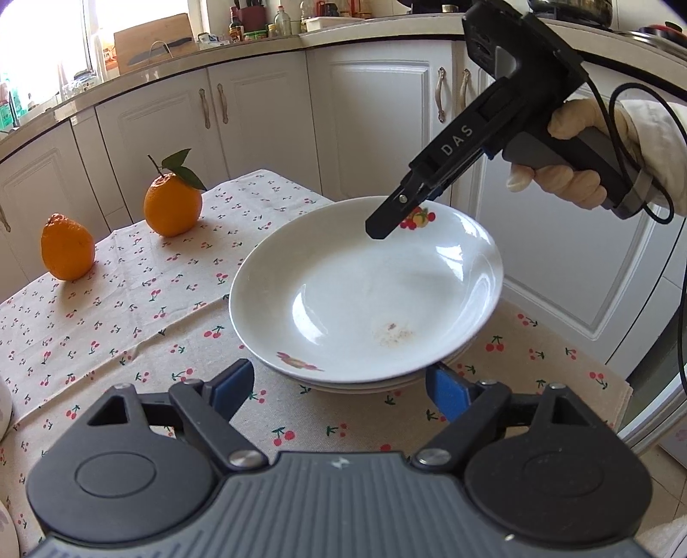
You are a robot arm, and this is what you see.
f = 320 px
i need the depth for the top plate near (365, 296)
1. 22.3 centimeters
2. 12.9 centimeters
1. 22.3 centimeters
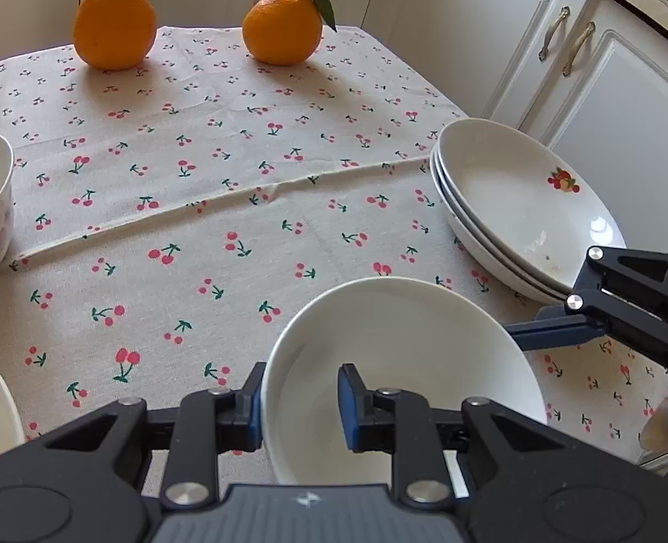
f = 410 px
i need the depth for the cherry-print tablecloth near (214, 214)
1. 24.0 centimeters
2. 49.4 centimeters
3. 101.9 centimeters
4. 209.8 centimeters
1. 24.0 centimeters
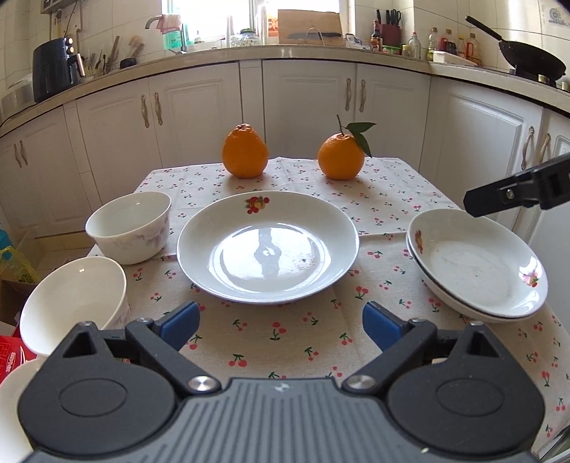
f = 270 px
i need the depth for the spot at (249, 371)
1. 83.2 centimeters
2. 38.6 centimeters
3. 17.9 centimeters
3. 17.9 centimeters
